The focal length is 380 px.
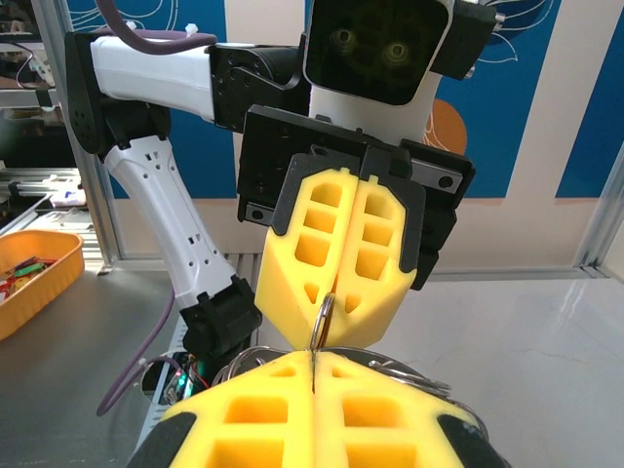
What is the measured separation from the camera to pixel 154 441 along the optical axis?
0.056 metres

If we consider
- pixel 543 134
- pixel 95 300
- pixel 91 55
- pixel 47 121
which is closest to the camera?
pixel 91 55

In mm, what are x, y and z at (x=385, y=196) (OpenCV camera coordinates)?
(27, -13, 136)

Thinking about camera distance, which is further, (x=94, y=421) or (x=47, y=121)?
(x=47, y=121)

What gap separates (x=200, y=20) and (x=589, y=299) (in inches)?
32.59

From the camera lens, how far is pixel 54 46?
56.8 cm

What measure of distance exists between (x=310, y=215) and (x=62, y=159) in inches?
50.07

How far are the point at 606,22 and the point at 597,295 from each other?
47.2cm

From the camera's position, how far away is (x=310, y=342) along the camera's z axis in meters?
0.109

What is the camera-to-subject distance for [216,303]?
433 mm

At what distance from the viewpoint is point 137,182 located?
414mm

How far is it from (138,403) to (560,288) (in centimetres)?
74.5

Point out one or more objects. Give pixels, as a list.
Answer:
- orange tray [35,268]

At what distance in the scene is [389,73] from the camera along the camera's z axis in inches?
5.12

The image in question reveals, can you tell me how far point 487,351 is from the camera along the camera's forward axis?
57.7 centimetres

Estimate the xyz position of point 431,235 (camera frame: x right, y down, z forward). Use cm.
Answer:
(5.6, 0.1, 17.6)

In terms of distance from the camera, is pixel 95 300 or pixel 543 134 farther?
pixel 543 134

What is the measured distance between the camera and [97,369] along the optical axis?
523 millimetres
